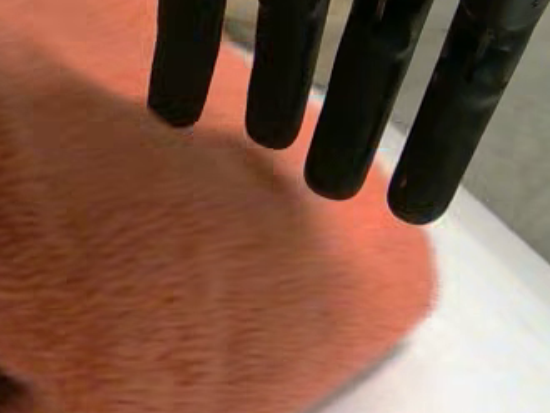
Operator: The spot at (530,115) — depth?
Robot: 67.8 cm
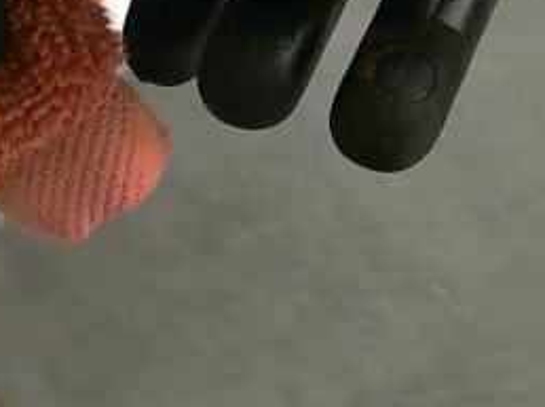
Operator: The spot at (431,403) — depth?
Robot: 89.7 cm
